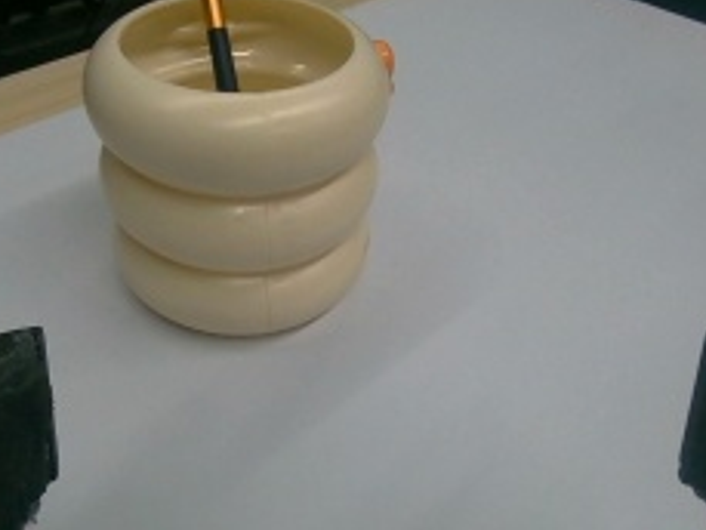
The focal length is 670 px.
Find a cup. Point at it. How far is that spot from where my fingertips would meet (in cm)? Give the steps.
Where the fingertips would meet: pixel (365, 356), depth ≈ 11.4 cm
Cup: pixel (238, 171), depth ≈ 20.5 cm
Forward = object depth − fingertip depth = 20.5 − 11.4 = 9.1 cm
Right of the fingertips ≈ -3.1 cm
Down from the fingertips ≈ -5.0 cm
Distance = √(forward² + right² + down²) = √(9.1² + (-3.1)² + (-5.0)²) = 10.8 cm
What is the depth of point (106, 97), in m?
0.207
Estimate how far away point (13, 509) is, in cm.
7.7
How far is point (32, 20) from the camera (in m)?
1.997
